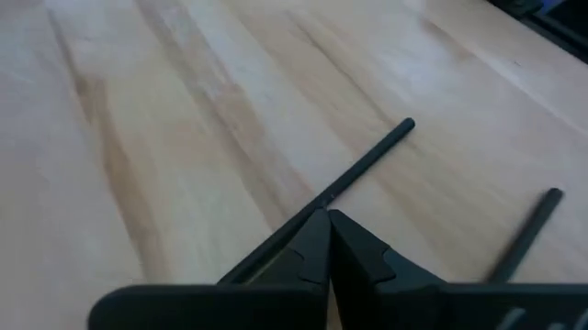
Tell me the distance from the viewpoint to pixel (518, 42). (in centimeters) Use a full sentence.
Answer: Pixel (518, 42) sits 16.5 cm from the camera.
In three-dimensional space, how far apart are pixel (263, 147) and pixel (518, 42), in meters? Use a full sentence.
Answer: The vector from pixel (263, 147) to pixel (518, 42) has a length of 0.156 m.
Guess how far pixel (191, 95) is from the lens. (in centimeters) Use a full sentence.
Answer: In camera coordinates, pixel (191, 95) has a depth of 14.7 cm.
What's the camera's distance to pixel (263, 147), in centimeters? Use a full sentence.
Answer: The camera is separated from pixel (263, 147) by 13.2 cm.
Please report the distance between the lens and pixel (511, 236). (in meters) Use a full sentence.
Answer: Pixel (511, 236) is at a depth of 0.112 m.
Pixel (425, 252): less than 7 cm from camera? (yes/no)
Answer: No.
